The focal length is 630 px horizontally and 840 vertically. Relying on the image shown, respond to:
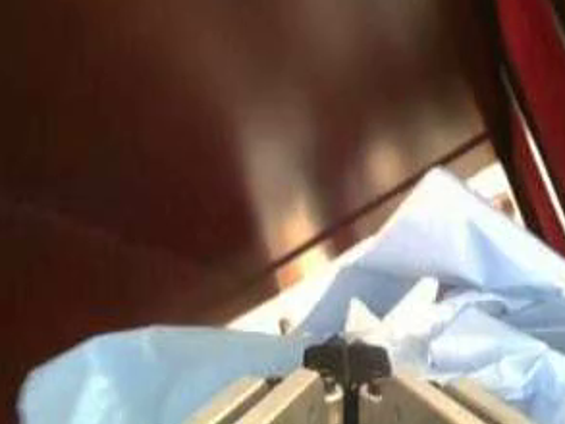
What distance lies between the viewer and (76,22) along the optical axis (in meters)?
0.563

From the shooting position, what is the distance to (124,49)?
0.612 m

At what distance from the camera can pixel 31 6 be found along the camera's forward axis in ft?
1.750

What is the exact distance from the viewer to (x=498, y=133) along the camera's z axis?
4.117ft

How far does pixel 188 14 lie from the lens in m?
0.601

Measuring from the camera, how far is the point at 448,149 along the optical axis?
1236 millimetres
